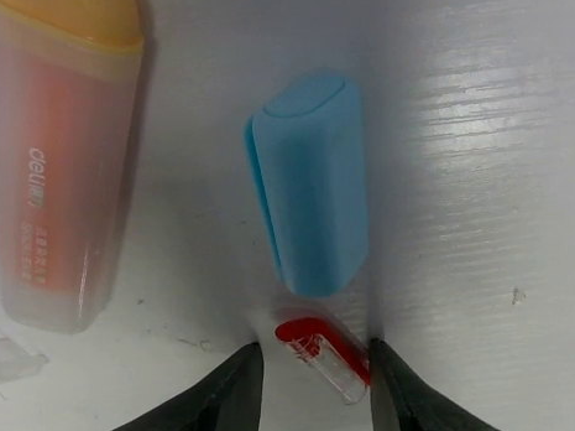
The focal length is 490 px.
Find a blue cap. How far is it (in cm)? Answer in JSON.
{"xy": [303, 141], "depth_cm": 8.6}
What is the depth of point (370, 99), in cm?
9.8
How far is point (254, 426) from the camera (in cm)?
13.0
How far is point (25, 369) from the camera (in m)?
0.162
